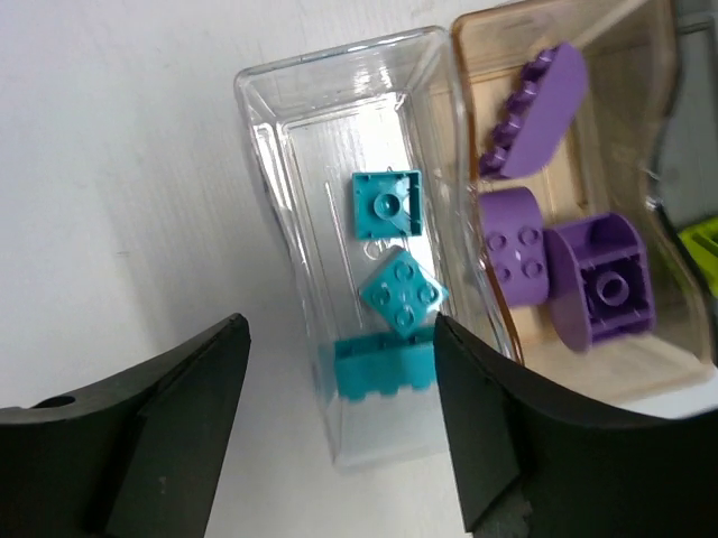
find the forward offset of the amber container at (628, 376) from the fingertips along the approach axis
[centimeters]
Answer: 0.7 centimeters
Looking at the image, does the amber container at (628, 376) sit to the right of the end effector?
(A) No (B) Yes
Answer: (B) Yes
